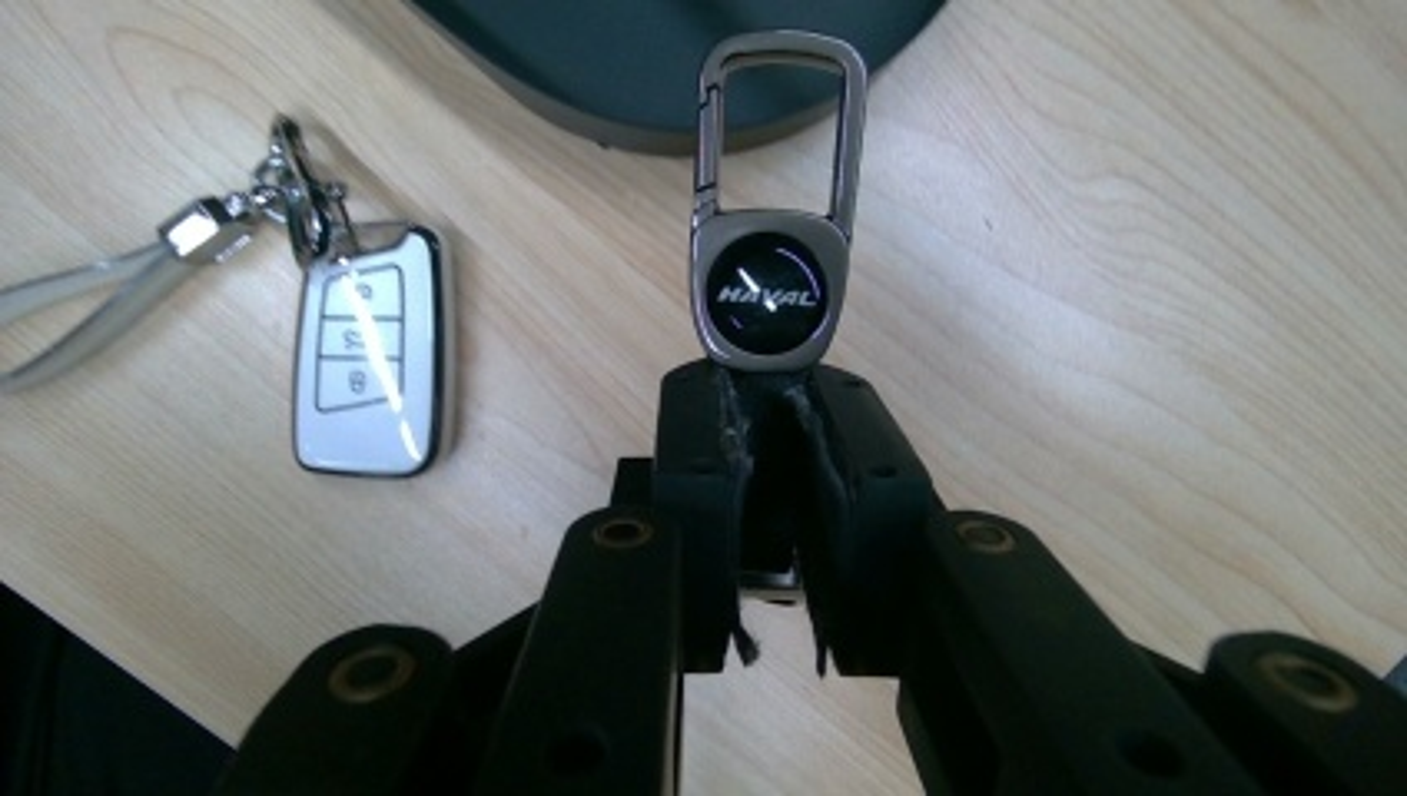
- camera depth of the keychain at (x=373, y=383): 184 millimetres
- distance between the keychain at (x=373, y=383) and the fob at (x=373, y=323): 15 millimetres
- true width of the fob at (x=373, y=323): 39 millimetres
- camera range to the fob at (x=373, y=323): 182 millimetres
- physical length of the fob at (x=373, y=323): 63 millimetres
